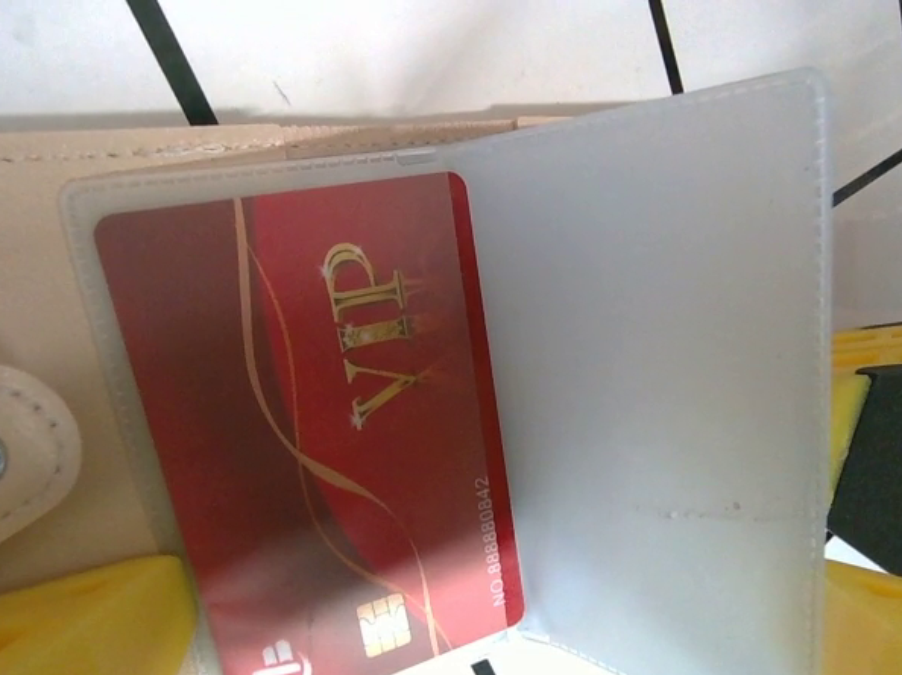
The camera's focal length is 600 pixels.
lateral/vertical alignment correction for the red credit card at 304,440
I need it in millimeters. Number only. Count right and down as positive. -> [-29, -19]
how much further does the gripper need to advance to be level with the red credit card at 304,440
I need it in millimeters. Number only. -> 12
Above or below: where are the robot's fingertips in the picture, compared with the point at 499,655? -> above
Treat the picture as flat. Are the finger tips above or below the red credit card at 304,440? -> below
